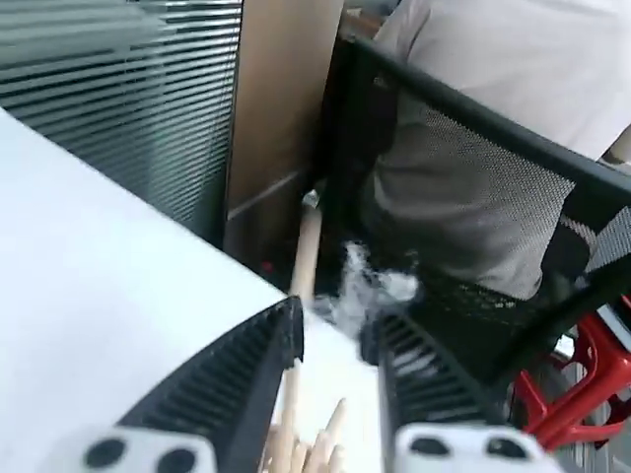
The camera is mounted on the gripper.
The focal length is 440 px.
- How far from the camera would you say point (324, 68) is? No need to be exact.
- 144 cm
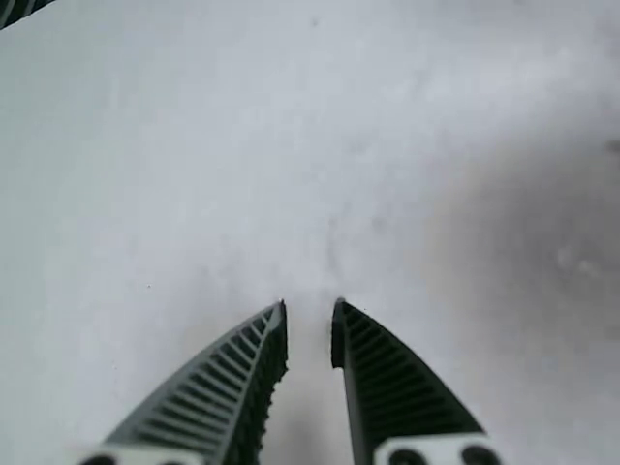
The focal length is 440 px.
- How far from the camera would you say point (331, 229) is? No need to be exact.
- 18 cm
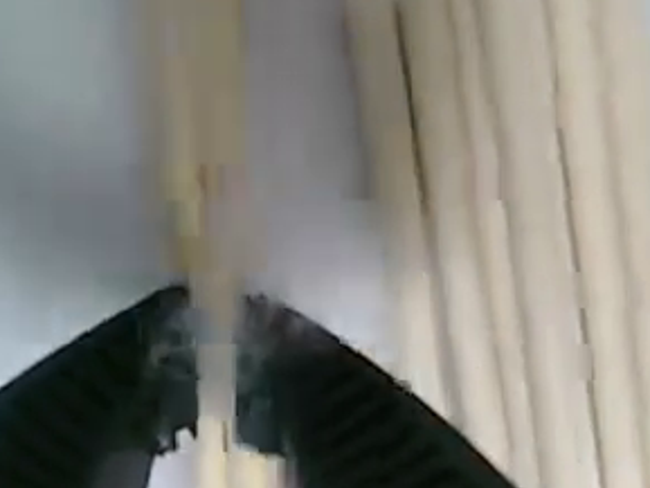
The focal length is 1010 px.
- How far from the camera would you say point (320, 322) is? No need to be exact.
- 14 cm
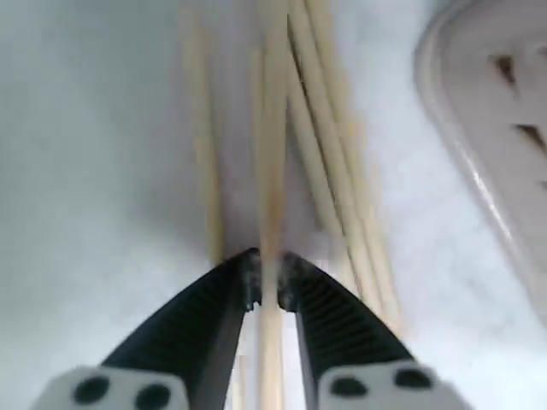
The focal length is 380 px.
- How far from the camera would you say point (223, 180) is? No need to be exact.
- 12 cm
